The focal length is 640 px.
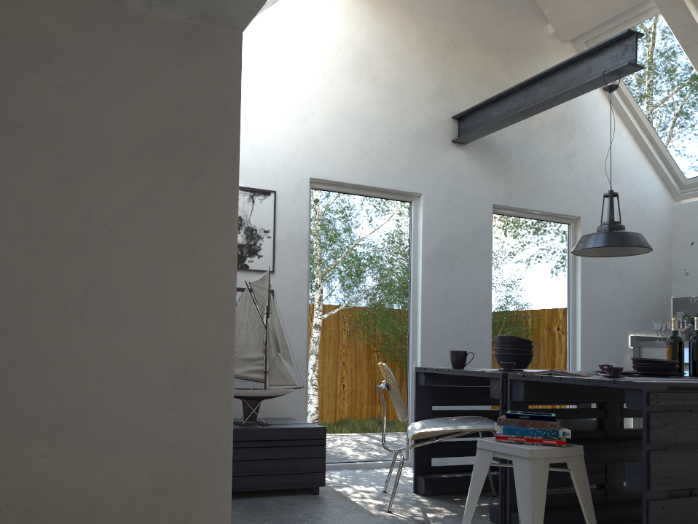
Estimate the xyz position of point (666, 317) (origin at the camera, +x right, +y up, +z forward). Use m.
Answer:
(2.95, -0.54, 6.41)

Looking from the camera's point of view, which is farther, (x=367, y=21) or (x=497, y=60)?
(x=497, y=60)

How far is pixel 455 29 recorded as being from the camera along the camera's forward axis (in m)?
5.52

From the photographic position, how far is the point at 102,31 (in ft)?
7.57

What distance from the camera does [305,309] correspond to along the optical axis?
4571 mm

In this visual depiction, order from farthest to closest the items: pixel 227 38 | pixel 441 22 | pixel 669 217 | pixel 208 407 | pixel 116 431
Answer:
1. pixel 669 217
2. pixel 441 22
3. pixel 227 38
4. pixel 208 407
5. pixel 116 431

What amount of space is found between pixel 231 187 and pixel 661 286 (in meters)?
5.20

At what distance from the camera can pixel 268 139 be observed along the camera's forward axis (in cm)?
458

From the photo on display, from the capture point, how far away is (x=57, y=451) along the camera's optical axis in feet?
6.73

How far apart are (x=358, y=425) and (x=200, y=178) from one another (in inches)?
114

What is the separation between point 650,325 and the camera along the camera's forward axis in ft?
20.7

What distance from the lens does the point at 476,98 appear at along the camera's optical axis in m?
5.55

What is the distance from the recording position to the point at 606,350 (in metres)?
5.99

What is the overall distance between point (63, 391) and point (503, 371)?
7.86 ft

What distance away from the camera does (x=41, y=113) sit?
2.17 m

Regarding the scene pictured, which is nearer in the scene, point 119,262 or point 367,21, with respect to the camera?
point 119,262

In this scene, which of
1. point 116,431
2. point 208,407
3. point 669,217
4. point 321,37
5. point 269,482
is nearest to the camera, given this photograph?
point 116,431

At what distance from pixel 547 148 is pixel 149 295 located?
4.48m

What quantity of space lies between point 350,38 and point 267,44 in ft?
2.26

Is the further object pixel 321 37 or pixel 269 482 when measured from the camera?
pixel 321 37

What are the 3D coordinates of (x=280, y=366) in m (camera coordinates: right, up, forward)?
(-0.43, -0.65, 3.94)

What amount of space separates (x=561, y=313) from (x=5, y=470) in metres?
4.94

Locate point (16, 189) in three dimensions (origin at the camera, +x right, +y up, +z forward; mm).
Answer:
(-1134, 255, 2094)
